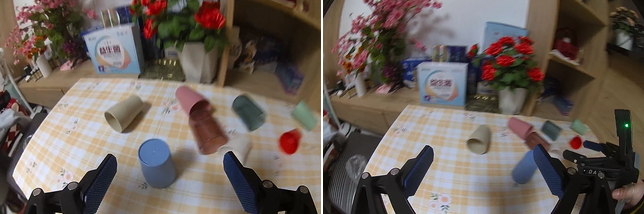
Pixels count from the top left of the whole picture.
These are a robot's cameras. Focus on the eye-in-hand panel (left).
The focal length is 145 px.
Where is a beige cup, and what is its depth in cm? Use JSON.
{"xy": [123, 113], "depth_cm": 36.0}
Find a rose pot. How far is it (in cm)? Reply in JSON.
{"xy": [198, 62], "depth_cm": 46.4}
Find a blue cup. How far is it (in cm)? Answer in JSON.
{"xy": [156, 163], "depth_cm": 21.5}
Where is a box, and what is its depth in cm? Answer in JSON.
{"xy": [115, 52], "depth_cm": 58.2}
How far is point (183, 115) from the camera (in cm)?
42.0
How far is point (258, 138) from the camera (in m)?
0.345
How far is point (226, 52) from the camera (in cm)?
39.2
